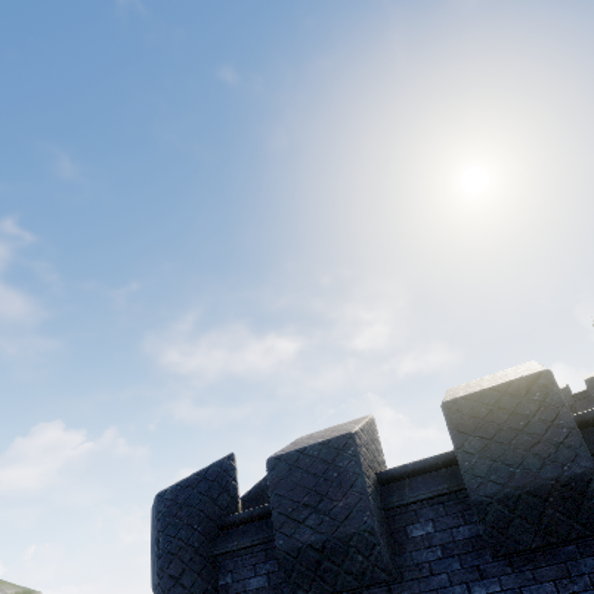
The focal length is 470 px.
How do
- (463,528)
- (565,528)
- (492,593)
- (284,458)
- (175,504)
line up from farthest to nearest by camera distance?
(175,504), (284,458), (463,528), (492,593), (565,528)

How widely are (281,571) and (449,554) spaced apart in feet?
7.59

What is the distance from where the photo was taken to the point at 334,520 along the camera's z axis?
5702 millimetres

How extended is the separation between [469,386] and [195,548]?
15.0 ft

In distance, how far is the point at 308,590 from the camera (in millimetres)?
5692

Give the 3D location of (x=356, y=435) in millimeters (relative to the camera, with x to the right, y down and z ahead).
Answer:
(819, 1889, 6169)

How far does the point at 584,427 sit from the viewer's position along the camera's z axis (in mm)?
5356

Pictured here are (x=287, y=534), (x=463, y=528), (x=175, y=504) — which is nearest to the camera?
(x=463, y=528)

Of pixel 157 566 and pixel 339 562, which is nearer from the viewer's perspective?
pixel 339 562

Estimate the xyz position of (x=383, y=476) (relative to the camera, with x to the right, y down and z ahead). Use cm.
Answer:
(119, 247, 617)

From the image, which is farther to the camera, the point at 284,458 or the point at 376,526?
the point at 284,458

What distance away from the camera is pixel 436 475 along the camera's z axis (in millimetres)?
5892

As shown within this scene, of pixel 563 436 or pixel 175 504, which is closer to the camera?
pixel 563 436

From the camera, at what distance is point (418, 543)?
5.61 m

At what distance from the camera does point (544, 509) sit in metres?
4.80

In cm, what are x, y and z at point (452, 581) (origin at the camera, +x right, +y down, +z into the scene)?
(186, 340, 526)

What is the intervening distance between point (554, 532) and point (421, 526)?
1566 mm

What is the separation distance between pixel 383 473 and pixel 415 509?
24.6 inches

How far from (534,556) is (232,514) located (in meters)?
4.18

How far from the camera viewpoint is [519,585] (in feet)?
16.2

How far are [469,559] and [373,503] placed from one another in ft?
4.21

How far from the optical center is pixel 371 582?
5412 mm

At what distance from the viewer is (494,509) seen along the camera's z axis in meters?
4.99
